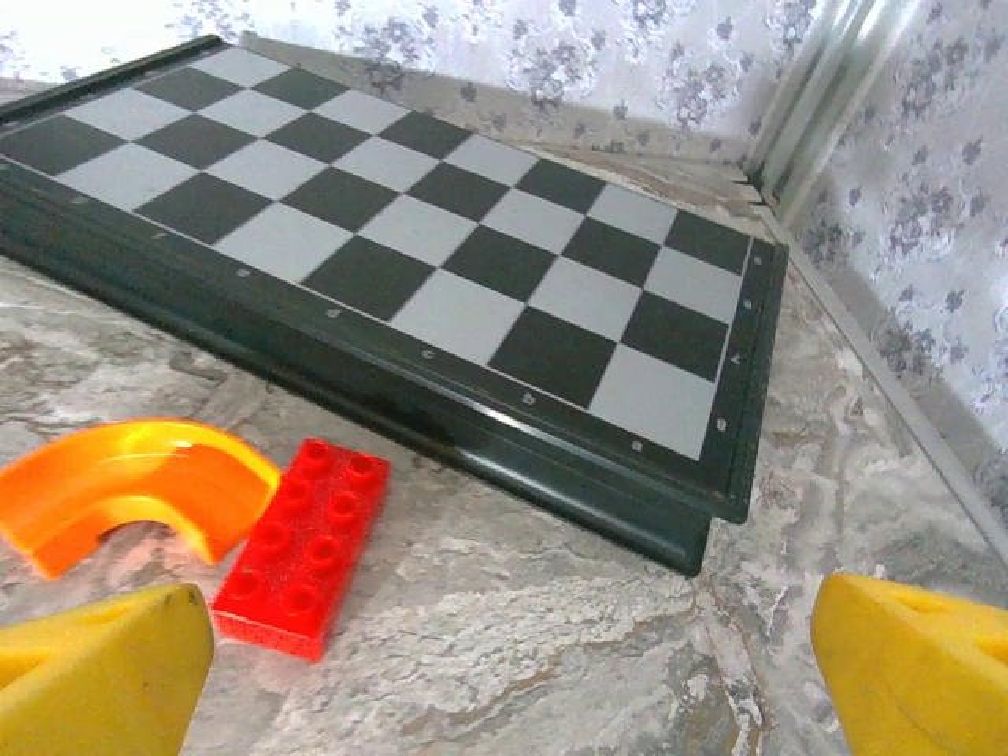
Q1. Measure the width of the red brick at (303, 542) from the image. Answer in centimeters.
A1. 3.2cm

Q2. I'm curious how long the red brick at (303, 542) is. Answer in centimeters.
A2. 6.4cm

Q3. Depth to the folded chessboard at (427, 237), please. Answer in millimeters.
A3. 266mm

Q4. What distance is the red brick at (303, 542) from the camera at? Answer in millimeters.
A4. 186mm

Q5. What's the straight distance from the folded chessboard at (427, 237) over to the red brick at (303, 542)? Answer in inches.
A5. 5.5in

